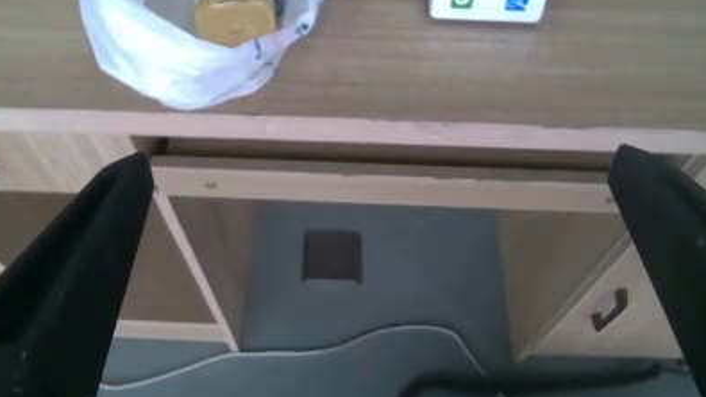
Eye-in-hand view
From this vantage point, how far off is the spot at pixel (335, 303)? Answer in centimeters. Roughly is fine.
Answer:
Looks like 113 cm.
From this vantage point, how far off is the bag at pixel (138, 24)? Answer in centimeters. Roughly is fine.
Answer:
Looks like 38 cm.
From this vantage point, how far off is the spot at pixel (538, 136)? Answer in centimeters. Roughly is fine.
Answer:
Looks like 47 cm.
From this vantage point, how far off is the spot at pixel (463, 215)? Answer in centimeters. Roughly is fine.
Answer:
Looks like 125 cm.
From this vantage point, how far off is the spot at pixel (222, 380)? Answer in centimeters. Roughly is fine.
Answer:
Looks like 105 cm.
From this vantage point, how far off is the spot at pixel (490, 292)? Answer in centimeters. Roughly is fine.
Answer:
Looks like 116 cm.
